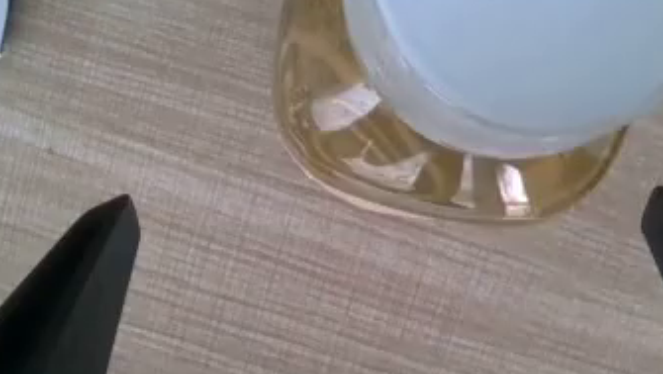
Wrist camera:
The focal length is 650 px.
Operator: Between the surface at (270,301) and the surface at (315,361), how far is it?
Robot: Roughly 0.030 m in a straight line.
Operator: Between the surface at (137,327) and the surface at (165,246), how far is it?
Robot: Roughly 0.034 m in a straight line.
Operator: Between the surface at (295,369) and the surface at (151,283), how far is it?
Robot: Roughly 0.066 m in a straight line.
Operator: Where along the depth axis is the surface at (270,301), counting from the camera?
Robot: Depth: 0.253 m.
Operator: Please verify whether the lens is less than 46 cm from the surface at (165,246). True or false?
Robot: True
